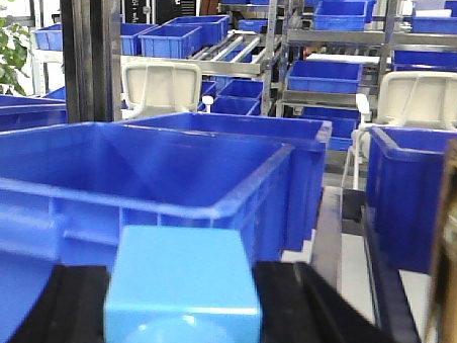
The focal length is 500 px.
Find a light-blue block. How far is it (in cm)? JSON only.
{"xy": [180, 276], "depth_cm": 10.2}
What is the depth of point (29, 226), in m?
0.337
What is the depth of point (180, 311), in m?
0.094
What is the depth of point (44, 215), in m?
0.339
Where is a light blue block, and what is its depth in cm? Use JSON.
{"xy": [180, 322], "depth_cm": 9.3}
